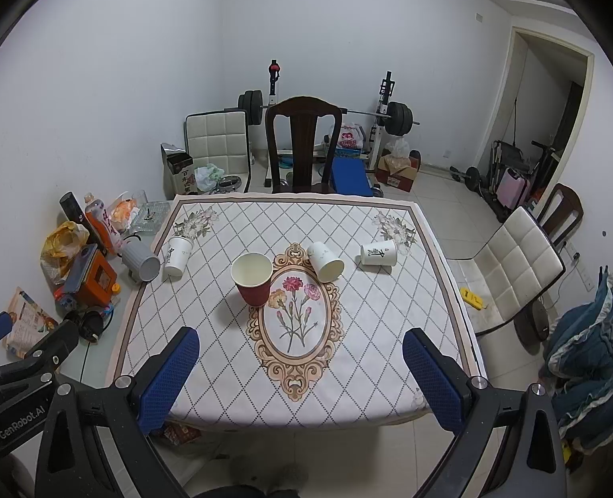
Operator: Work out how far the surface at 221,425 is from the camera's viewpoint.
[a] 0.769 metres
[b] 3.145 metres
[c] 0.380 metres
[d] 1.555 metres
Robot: [c] 0.380 metres
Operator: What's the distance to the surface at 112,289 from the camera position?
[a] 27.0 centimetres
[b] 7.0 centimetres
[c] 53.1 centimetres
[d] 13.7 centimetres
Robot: [c] 53.1 centimetres
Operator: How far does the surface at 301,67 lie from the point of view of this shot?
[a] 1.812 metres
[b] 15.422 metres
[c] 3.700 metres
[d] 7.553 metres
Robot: [a] 1.812 metres
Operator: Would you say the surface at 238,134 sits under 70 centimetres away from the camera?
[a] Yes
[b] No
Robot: [b] No
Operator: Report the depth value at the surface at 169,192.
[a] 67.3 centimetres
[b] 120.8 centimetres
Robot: [b] 120.8 centimetres
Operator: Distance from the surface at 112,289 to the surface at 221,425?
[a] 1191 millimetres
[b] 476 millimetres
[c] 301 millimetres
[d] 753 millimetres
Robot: [b] 476 millimetres
